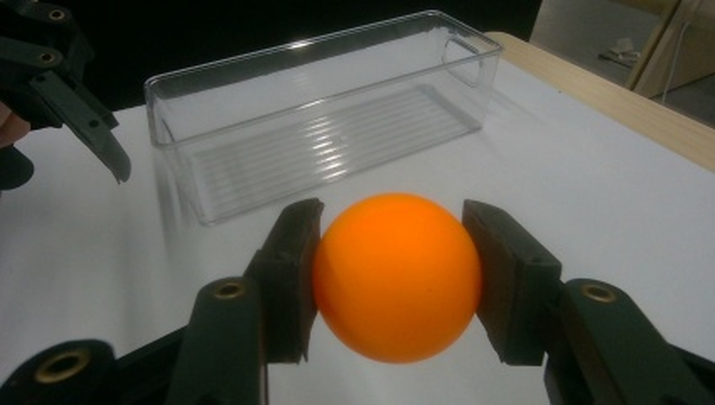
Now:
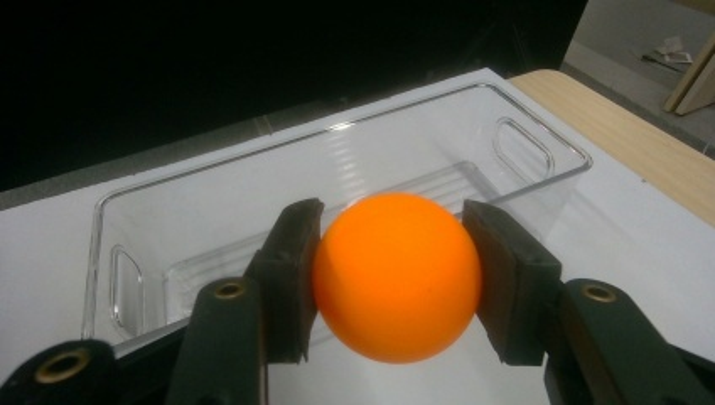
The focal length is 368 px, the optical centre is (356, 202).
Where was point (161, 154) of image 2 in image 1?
hidden
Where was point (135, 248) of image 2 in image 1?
[170, 127]
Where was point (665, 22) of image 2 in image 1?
[617, 26]
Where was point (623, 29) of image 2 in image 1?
[581, 32]
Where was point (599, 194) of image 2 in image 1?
[526, 101]
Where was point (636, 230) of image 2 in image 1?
[552, 120]
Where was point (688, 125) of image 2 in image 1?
hidden
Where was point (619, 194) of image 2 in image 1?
[541, 100]
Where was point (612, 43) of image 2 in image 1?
[572, 44]
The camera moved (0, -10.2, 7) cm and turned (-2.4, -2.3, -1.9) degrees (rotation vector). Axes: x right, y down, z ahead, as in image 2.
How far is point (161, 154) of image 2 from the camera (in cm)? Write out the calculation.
Same point in image 1: hidden, so can't triangulate
Depth ≈ 133.2 cm
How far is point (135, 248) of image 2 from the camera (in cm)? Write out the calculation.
Same point in image 1: (170, 127)
Lens distortion: small
Corrected for the turn = (170, 127) rotated by (2.4, 2.3, 1.9) degrees = (189, 107)
Parallax in y = 107 − 248 = -141 px
Pixels from centre = 107 − 202 = -95 px
Depth = (focal length × move down − pixels from centre × move ahead) / parallax = (368 × (-10.2) − (-95) × 7) / (-141) = (-3753.6 − (-665)) / (-141) = -3088.6 / (-141) = 21.9 cm
